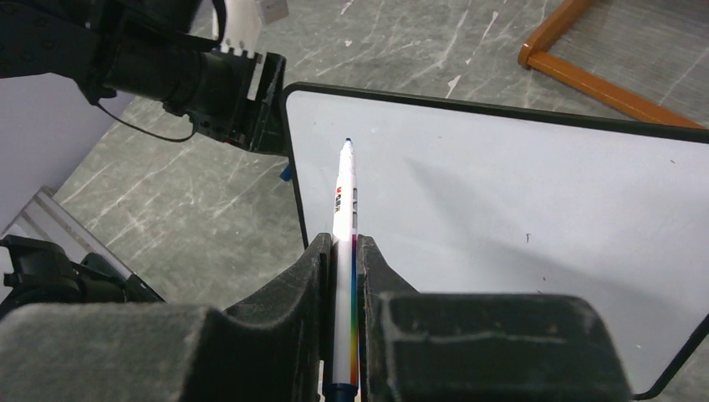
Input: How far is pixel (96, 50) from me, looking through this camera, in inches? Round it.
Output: 10in
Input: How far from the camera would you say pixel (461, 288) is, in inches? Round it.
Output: 12in
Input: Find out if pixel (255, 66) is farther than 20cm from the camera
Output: yes
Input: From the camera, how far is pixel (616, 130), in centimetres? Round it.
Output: 18cm
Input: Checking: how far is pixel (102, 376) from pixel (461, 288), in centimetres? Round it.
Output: 29cm
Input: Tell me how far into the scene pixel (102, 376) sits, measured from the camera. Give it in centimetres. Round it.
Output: 3cm
